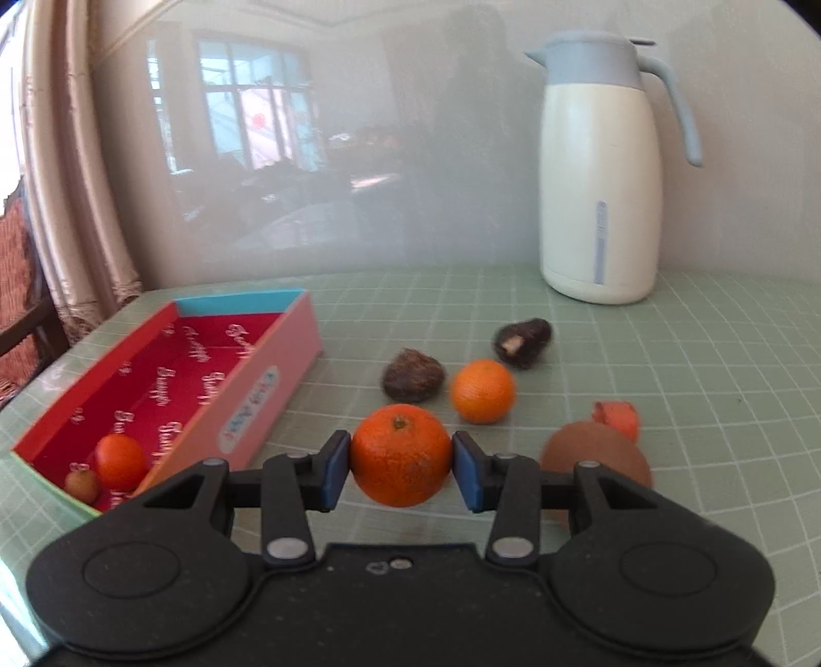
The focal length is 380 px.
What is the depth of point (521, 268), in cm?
41.2
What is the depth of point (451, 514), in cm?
17.1
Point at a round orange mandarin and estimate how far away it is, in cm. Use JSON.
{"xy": [402, 454], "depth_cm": 11.2}
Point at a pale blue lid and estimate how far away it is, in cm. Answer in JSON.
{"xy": [593, 63], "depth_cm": 21.9}
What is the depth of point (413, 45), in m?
0.34
